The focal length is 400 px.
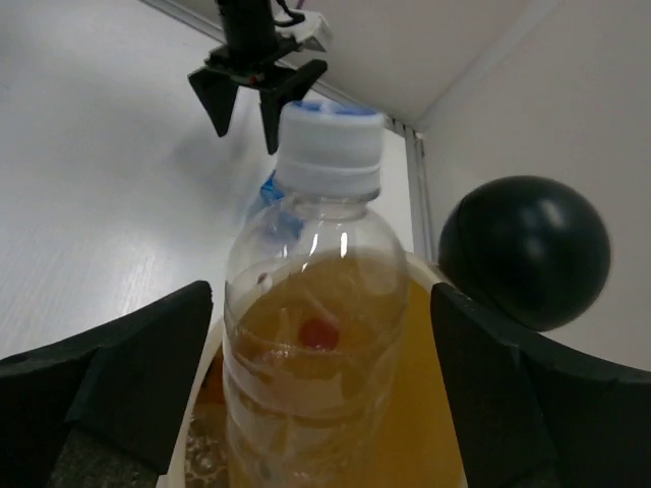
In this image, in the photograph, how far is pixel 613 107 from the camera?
1.685ft

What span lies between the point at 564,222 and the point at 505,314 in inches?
1.80

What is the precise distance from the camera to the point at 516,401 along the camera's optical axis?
0.081 meters

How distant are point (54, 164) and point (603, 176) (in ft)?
2.148

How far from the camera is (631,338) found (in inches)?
15.89

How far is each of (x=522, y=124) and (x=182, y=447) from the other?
2.208 ft

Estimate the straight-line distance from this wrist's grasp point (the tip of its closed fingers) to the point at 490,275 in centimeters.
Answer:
7.5

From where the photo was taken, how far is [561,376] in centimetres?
6.5

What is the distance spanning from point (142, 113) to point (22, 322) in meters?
0.306

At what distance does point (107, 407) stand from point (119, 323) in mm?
23

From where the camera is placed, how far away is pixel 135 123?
0.528 metres

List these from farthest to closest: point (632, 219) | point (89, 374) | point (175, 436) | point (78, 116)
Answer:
1. point (78, 116)
2. point (632, 219)
3. point (175, 436)
4. point (89, 374)

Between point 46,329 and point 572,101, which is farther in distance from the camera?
point 572,101

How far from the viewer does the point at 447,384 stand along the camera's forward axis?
0.427ft

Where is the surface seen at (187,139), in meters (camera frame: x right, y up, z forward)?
(-0.207, 0.143, 0.559)

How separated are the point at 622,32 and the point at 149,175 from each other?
2.185ft

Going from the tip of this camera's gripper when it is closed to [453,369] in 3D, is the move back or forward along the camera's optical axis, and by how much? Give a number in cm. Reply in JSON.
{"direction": "back", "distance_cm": 2.6}

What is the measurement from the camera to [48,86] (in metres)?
0.487

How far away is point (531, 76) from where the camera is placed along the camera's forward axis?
2.212 feet

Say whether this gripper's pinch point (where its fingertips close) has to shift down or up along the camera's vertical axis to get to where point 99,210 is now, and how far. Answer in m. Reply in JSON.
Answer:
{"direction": "up", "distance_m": 0.053}

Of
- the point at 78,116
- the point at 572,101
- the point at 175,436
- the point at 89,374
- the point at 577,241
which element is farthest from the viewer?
the point at 572,101

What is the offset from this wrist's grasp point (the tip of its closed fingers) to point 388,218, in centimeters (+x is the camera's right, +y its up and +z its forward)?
(10.0, 6.0, 55.8)

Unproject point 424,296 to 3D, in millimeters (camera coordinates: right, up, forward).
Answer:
(42, -25, 184)

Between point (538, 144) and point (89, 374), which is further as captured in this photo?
point (538, 144)

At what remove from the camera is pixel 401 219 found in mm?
725

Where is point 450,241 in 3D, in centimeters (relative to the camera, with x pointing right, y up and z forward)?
(5.4, 0.0, 18.8)

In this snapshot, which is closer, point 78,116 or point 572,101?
point 78,116
